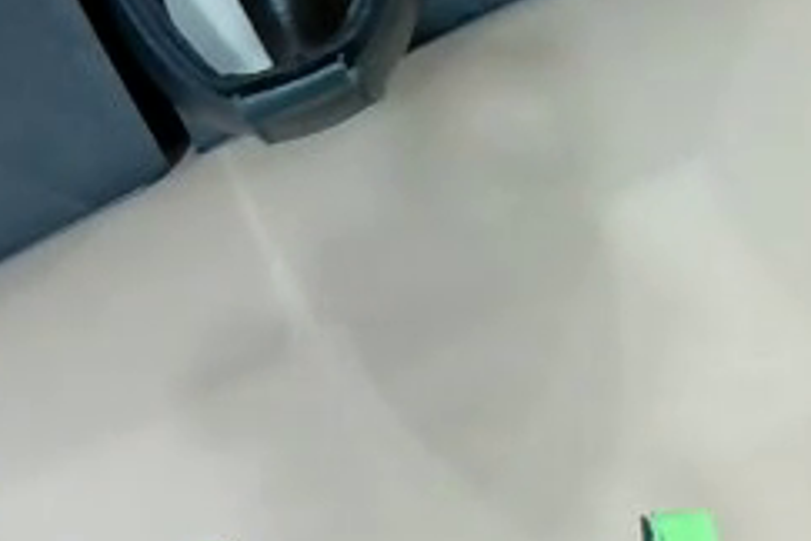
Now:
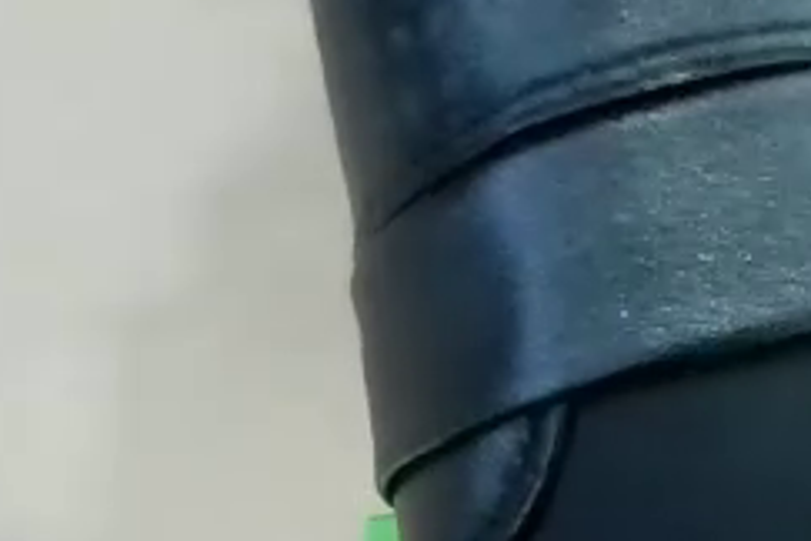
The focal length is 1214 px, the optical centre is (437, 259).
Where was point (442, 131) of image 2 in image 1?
moved
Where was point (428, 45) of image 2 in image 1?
moved
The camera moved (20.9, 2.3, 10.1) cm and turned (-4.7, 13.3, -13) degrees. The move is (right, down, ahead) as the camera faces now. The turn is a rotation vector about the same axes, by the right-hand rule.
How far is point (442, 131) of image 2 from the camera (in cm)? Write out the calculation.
Same point in image 1: it moved, so can't triangulate
Depth by eye ≈ 9.9 cm
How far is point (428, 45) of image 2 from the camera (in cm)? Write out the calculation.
Same point in image 1: it moved, so can't triangulate
Depth by eye ≈ 10.0 cm
